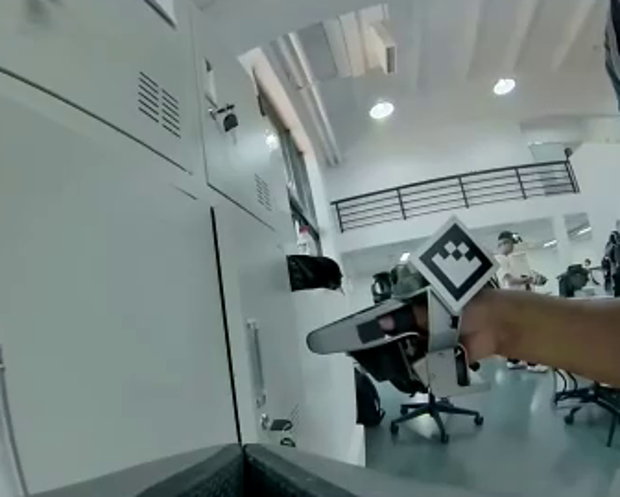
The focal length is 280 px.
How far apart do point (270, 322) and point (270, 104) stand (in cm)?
533.0

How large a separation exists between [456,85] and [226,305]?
7.717 m

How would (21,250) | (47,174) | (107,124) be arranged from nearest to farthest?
(21,250) → (47,174) → (107,124)

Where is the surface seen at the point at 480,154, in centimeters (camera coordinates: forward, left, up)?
(674.3, -421.5, 240.0)

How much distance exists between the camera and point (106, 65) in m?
0.207

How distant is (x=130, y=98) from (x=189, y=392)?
0.291 metres

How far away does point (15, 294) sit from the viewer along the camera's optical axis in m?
0.094

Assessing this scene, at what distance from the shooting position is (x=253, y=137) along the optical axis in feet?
1.968

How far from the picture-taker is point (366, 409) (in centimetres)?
211.8

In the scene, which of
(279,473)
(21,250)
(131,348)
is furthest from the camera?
(131,348)

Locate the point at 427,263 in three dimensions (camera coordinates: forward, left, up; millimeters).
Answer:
(253, -105, -11)

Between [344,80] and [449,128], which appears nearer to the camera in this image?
[344,80]

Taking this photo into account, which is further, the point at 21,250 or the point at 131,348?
the point at 131,348

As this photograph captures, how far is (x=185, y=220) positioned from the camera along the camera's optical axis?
276mm

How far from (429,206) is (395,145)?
167.0cm

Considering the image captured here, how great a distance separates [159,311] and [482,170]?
818.3 cm

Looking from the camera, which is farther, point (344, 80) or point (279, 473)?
point (344, 80)

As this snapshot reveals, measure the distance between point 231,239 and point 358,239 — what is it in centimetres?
688.3

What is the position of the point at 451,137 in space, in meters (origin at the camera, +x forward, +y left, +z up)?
(6.668, -3.406, 2.699)

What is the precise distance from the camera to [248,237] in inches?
17.19

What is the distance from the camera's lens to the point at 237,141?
496 millimetres

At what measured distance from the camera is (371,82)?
18.581ft

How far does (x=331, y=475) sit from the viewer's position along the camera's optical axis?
7.0cm
